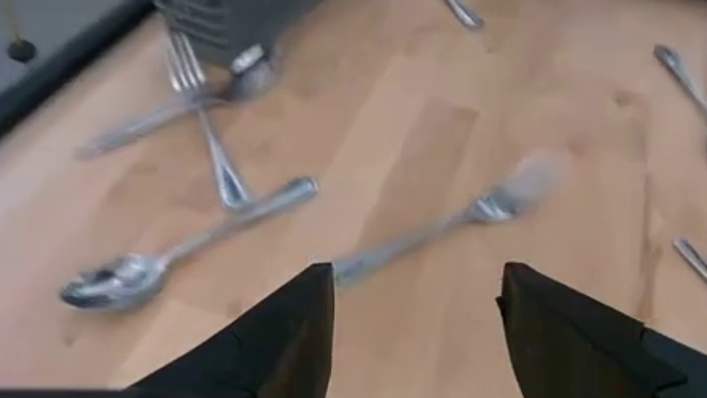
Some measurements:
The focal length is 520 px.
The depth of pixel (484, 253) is 352 millimetres.
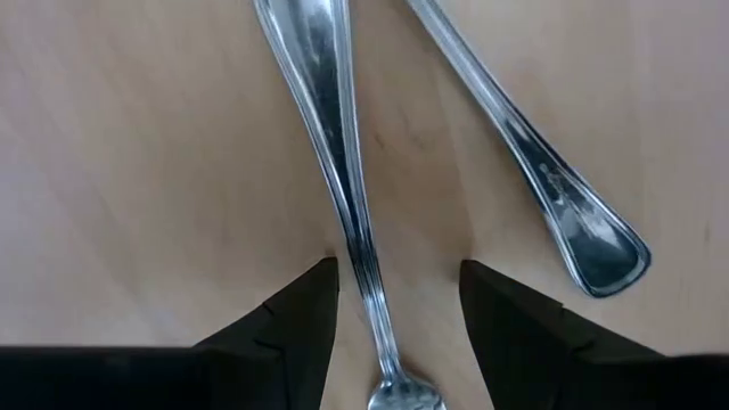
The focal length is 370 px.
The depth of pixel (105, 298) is 113 millimetres.
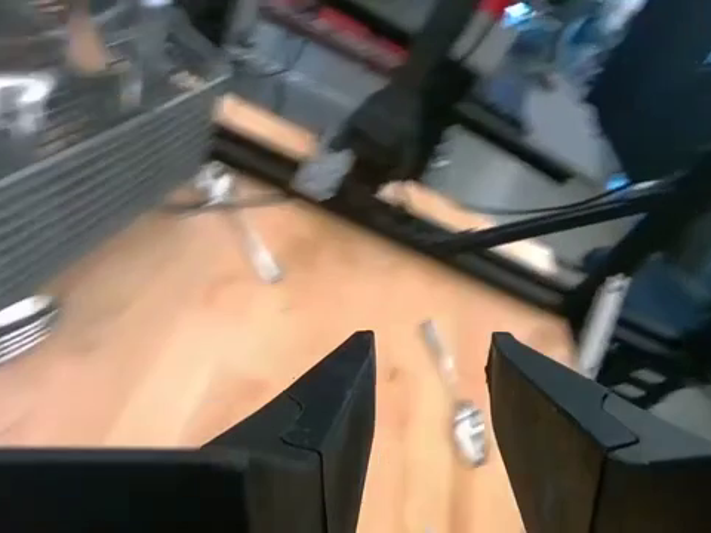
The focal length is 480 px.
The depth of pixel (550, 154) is 990 millimetres.
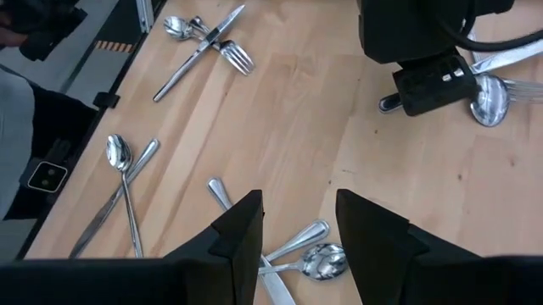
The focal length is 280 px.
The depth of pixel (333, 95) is 375 millimetres.
